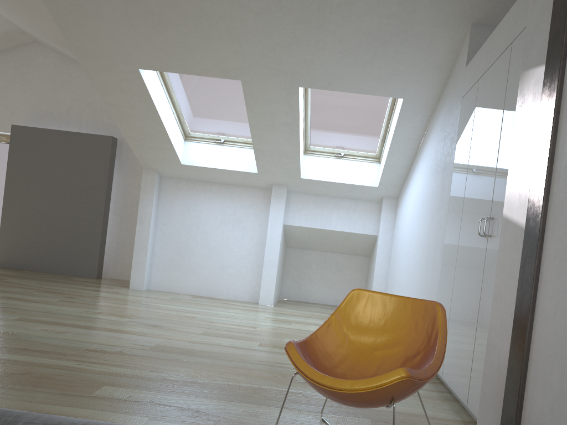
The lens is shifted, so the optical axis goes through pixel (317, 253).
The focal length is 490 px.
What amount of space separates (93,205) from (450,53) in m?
5.84

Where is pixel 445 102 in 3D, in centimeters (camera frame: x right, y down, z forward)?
(119, -141, 459)

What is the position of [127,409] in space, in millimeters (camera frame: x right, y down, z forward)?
(-944, 776, 2436)

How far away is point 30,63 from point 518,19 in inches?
314

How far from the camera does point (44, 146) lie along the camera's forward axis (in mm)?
7676

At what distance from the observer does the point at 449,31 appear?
4067 millimetres

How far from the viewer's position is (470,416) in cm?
298

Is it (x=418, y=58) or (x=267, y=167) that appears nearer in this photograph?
(x=418, y=58)

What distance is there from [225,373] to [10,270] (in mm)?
5848

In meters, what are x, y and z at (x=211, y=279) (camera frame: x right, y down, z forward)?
(-1.54, 0.38, 7.11)

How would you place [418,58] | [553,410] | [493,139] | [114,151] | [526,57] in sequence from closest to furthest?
[553,410]
[526,57]
[493,139]
[418,58]
[114,151]

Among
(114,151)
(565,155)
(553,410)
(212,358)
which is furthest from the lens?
(114,151)

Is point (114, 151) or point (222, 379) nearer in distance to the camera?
point (222, 379)

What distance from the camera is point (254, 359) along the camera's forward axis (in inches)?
147

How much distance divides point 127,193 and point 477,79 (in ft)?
20.1

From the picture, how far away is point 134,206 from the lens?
798 centimetres

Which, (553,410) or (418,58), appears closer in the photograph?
(553,410)

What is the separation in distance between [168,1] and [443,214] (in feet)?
9.59

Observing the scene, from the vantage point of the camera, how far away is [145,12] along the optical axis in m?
4.27

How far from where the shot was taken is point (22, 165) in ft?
25.2

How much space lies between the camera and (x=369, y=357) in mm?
2455

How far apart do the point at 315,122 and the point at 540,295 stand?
475 cm

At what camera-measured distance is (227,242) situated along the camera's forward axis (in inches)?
279
